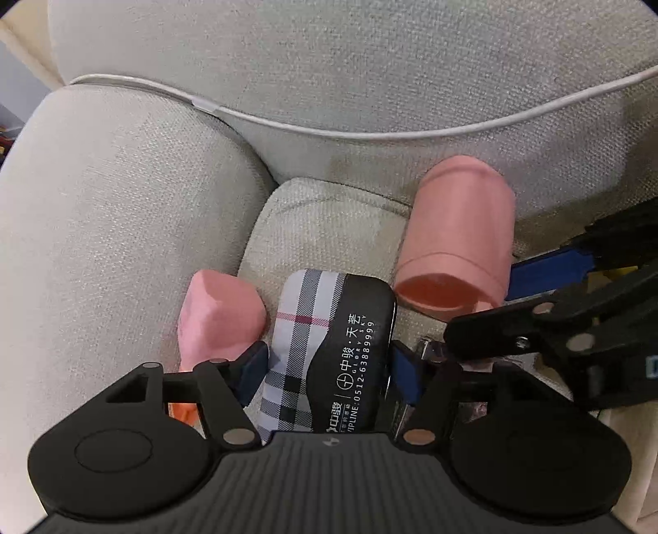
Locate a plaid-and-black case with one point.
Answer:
(329, 353)

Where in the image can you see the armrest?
(123, 230)

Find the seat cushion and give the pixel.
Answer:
[329, 221]

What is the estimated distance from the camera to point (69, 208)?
14.4 cm
